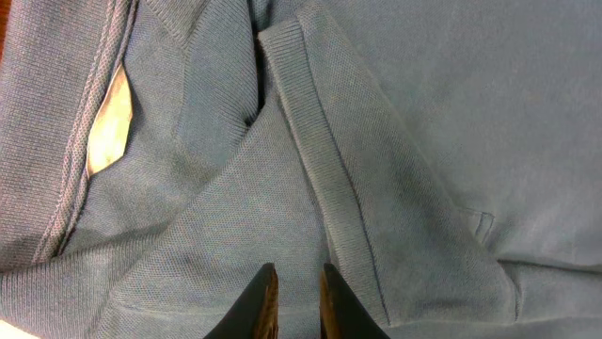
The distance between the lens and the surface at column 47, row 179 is 13.2 centimetres.
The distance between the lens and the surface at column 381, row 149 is 15.7 centimetres.
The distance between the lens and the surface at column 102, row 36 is 12.8 centimetres.
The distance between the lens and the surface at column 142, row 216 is 14.8 centimetres.
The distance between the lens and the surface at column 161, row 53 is 13.7 centimetres.
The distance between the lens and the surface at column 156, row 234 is 15.0 centimetres.
